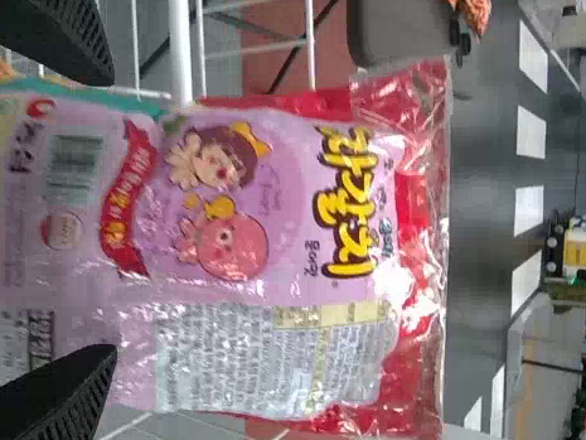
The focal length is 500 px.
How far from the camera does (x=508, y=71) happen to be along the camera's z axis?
15.927ft

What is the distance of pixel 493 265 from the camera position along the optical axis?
4787 mm

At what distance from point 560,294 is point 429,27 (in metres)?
6.807

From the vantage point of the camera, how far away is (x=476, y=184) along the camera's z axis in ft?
13.864

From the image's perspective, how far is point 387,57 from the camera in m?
0.951

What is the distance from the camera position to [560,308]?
7.061 m

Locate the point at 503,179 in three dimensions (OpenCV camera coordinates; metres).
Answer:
(2.127, -0.409, 4.919)

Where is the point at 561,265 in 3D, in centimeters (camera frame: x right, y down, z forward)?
(380.4, 64.5, 686.0)

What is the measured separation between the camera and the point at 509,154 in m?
5.048

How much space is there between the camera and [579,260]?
21.941 feet

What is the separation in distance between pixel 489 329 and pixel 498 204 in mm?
1239

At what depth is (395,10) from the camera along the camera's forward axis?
3.156 feet

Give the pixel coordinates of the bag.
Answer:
(285, 227)
